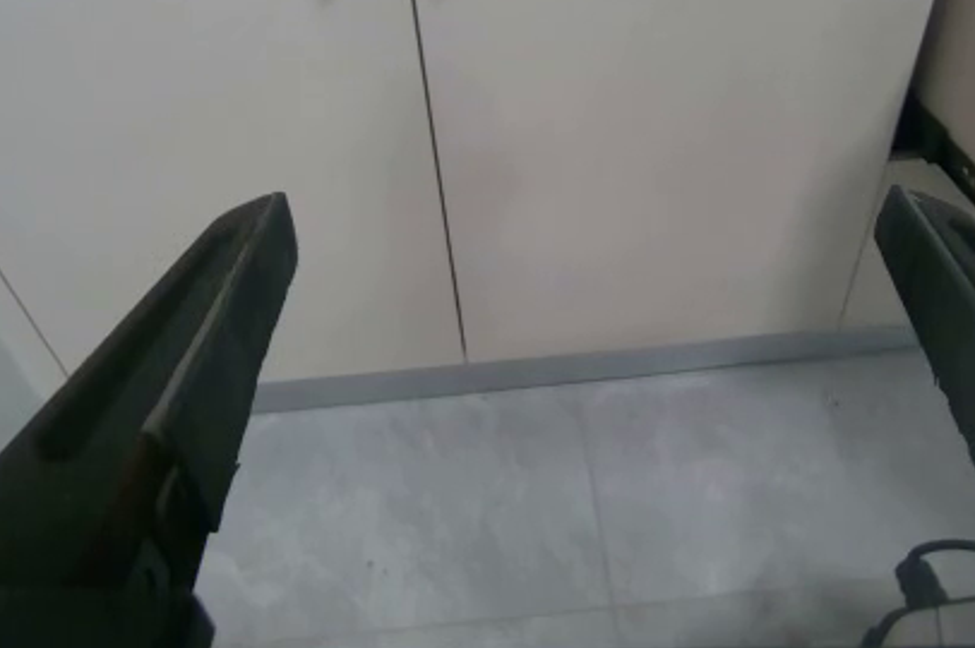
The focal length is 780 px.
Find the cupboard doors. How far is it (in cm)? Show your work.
Position in the image: (680, 51)
Endpoints: (433, 85), (904, 85)
Apparent size = 904 - 433 = 471 px
Physical size ~ 41.0 cm
Distance = focal length * physical size / apparent size = 780 * 41.0 / 471 = 67.9 cm
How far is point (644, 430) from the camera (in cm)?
91.5
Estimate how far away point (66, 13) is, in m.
0.56
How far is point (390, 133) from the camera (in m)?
0.66
